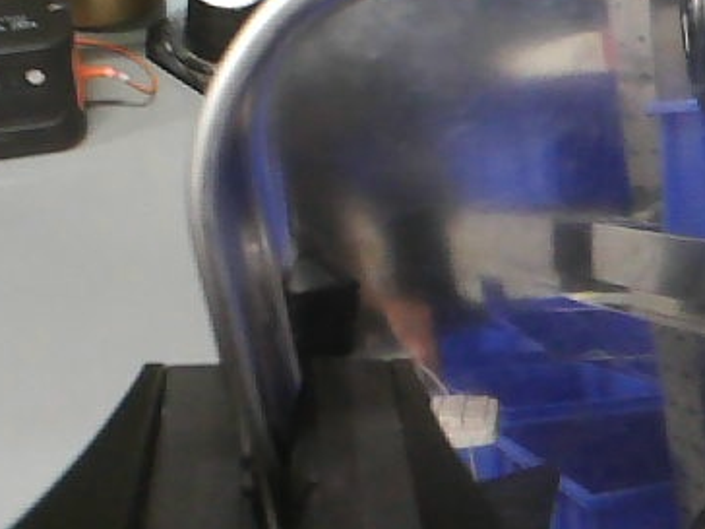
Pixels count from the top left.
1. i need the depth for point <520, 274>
Approximately 180 mm.
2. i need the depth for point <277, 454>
Approximately 113 mm.
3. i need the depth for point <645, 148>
Approximately 190 mm.
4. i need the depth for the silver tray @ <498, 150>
Approximately 160 mm.
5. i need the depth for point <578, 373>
Approximately 210 mm.
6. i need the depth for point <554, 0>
Approximately 140 mm.
